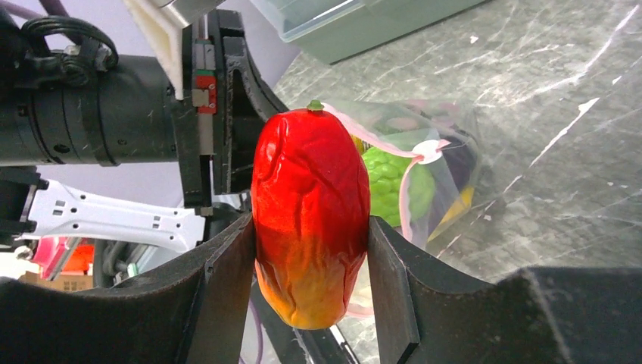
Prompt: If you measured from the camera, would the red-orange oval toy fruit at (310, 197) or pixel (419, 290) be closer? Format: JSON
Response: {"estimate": "pixel (419, 290)"}

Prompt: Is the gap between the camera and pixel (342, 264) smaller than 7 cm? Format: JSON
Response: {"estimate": false}

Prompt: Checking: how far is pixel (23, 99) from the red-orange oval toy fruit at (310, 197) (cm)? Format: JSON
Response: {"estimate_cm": 13.7}

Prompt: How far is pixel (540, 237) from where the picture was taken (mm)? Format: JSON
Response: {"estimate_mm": 358}

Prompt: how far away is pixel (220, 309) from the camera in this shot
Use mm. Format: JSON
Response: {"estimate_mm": 95}

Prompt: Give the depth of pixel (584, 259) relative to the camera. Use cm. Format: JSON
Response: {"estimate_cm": 33.1}

